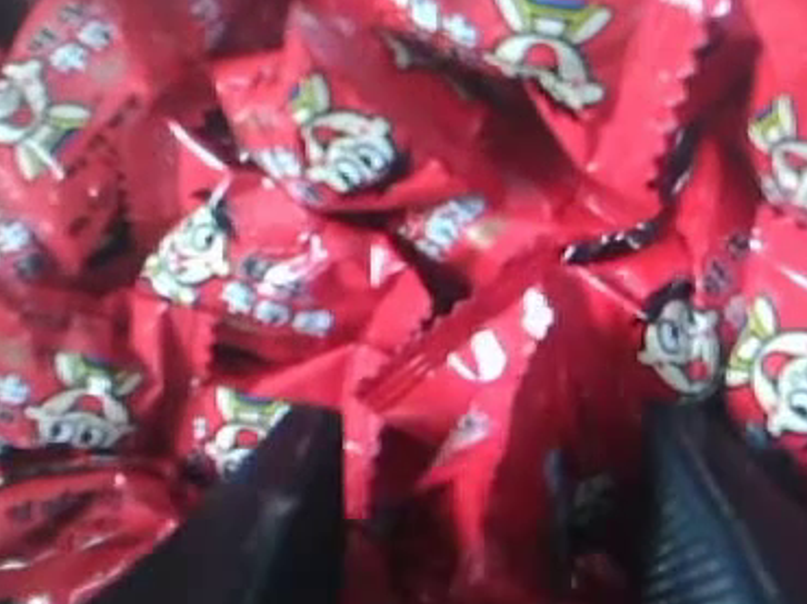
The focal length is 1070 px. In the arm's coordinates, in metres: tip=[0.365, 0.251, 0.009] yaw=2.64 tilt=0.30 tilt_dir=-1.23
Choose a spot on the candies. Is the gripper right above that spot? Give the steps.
Candies: at (461, 153)
Where the gripper would land: (492, 479)
Offset right in the picture: about -0.004 m
Offset up in the picture: about 0.037 m
Picture right, in the arm's axes = (cos(yaw), sin(yaw)) = (cos(2.64), sin(2.64)) = (-0.877, 0.481)
Picture up, in the arm's axes = (-sin(yaw), cos(yaw)) = (-0.481, -0.877)
Move = offset right * picture right + offset up * picture up = -0.004 * (-0.877, 0.481) + 0.037 * (-0.481, -0.877) = (-0.014, -0.034) m
New position = tip + move = (0.365, 0.251) + (-0.014, -0.034) = (0.351, 0.217) m
Length of the move = sqrt((-0.014)^2 + (-0.034)^2) = 0.037 m
Lined up (within 0.02 m)? 0.037 >= 0.02, so no
